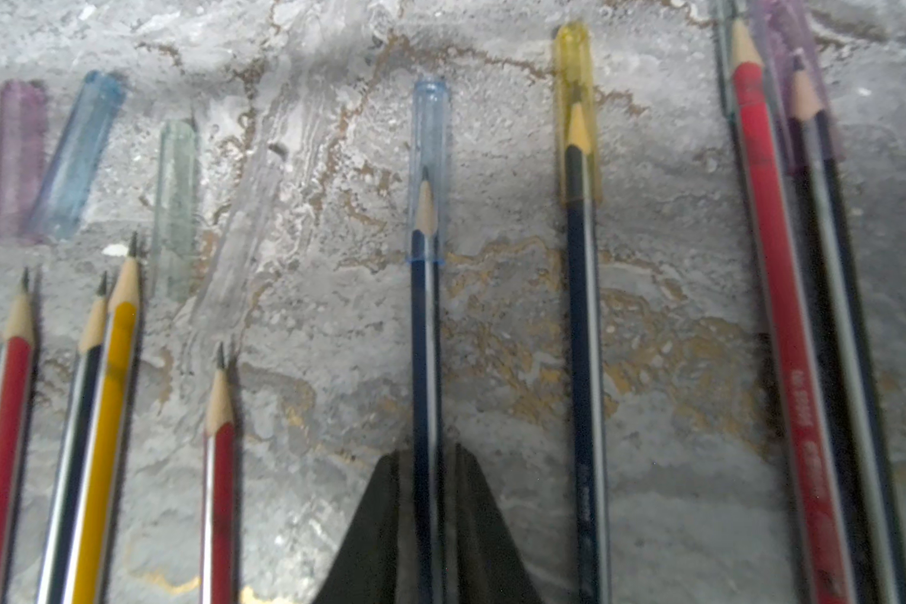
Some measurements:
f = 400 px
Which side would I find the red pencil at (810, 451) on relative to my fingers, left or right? Right for the red pencil at (810, 451).
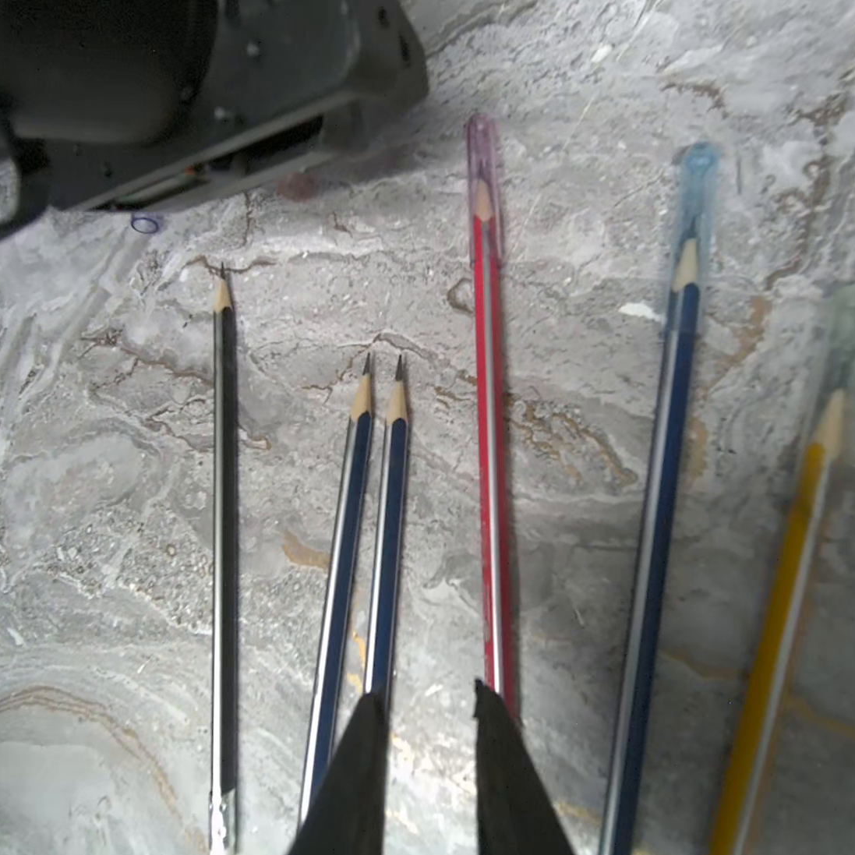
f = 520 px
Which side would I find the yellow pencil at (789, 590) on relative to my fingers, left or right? Right for the yellow pencil at (789, 590).
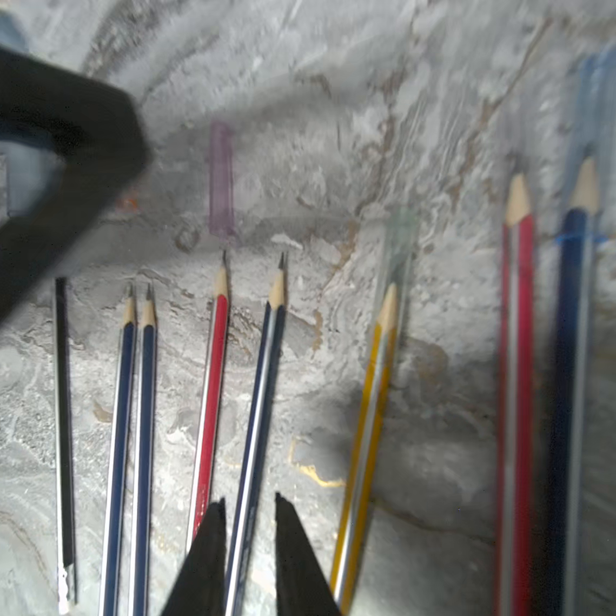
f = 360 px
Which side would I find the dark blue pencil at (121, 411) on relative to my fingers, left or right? Left for the dark blue pencil at (121, 411).
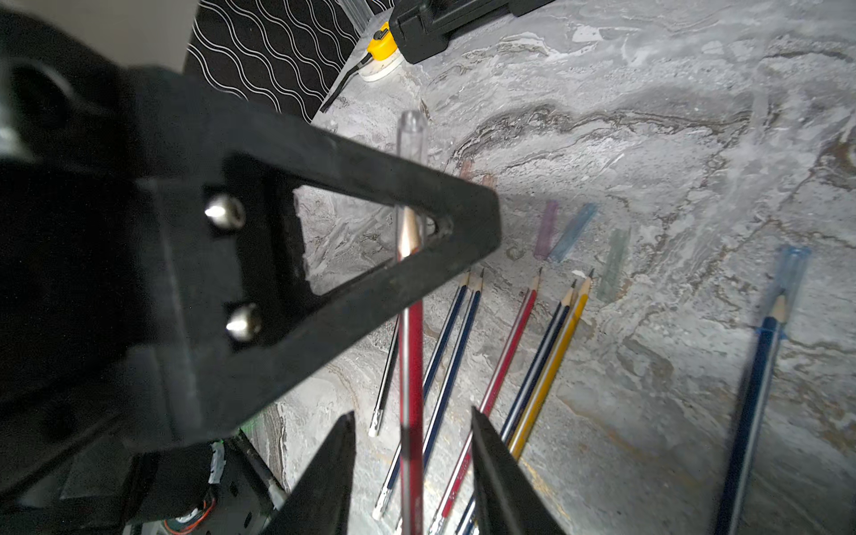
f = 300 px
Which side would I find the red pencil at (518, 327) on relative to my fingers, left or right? Right for the red pencil at (518, 327).
